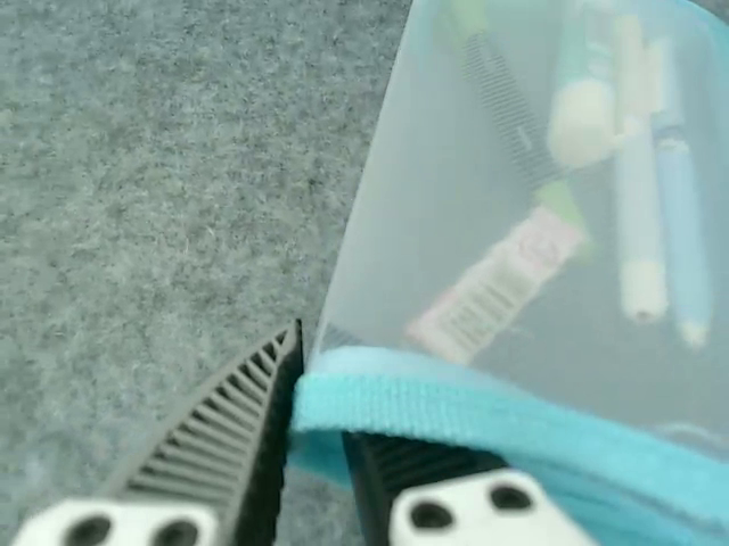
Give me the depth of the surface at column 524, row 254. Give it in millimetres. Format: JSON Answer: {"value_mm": 174}
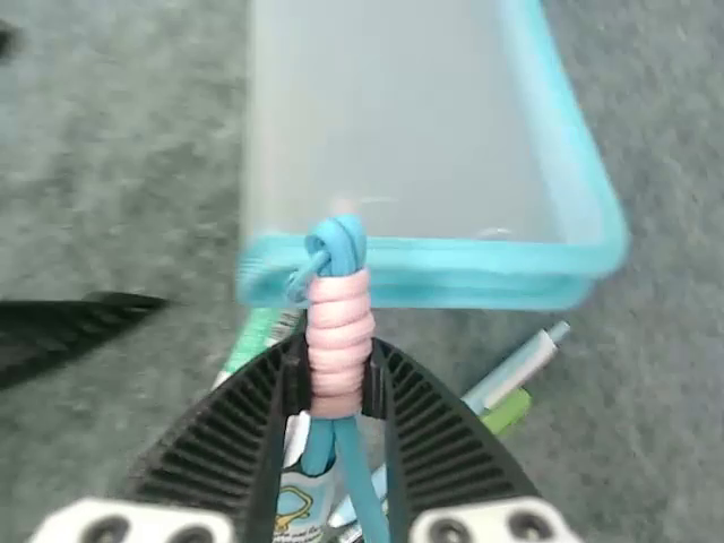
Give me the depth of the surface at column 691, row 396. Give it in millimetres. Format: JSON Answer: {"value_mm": 261}
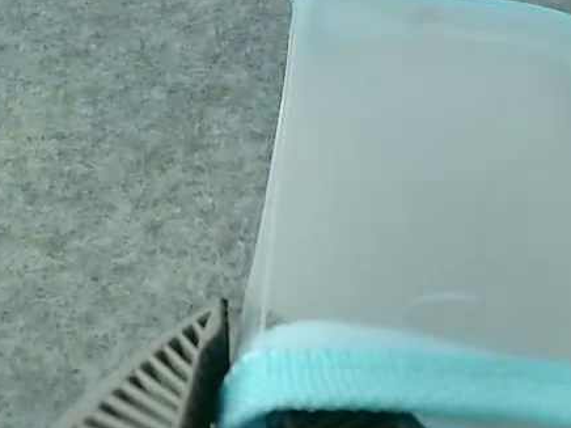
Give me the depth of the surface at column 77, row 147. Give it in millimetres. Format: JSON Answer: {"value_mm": 235}
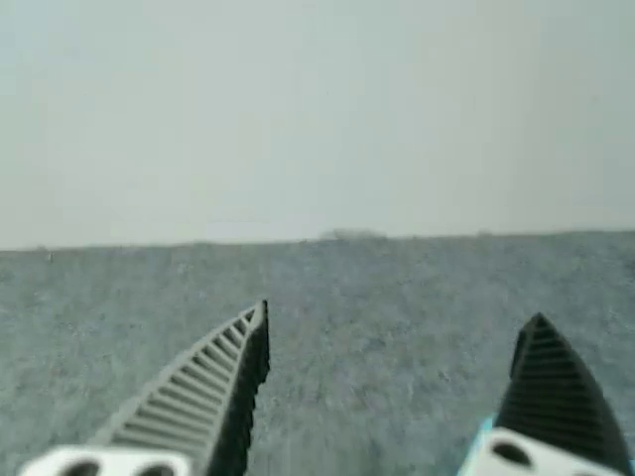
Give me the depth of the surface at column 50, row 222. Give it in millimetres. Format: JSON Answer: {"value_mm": 424}
